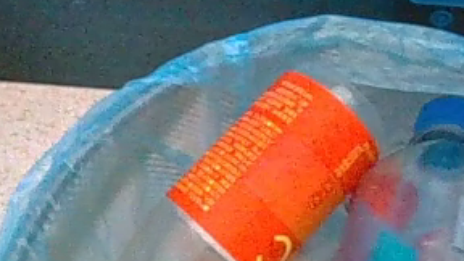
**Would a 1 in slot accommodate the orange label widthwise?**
no

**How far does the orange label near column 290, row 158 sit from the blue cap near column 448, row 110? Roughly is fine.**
3 in

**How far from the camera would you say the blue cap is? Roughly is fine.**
11 in

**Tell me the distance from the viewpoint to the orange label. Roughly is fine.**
10 in

